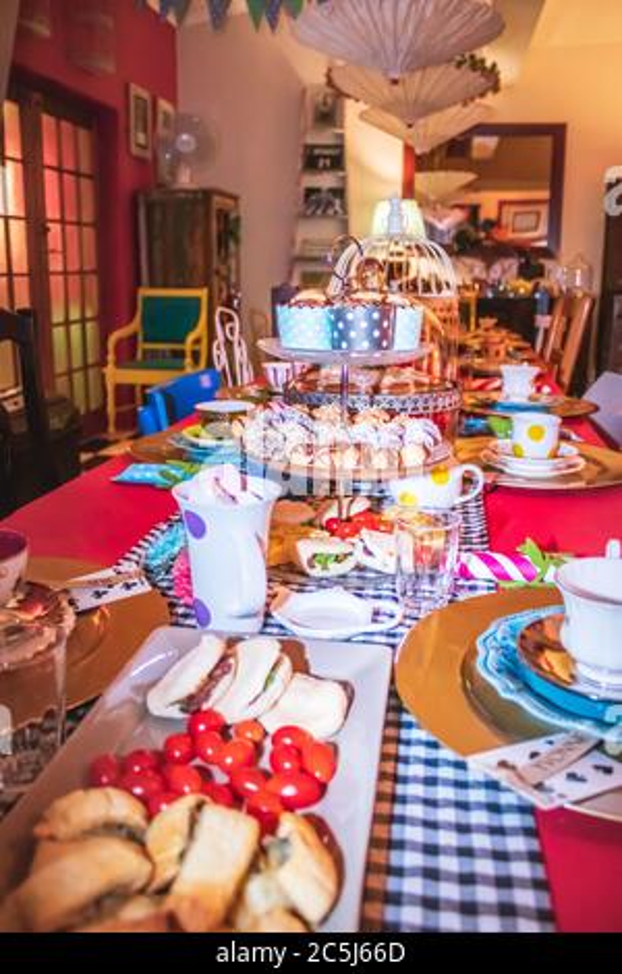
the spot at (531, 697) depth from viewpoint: 1.10 m.
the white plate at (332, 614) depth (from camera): 1.32 m.
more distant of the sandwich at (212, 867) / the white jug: The white jug.
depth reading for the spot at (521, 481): 1.83 m.
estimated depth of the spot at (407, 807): 1.02 m.
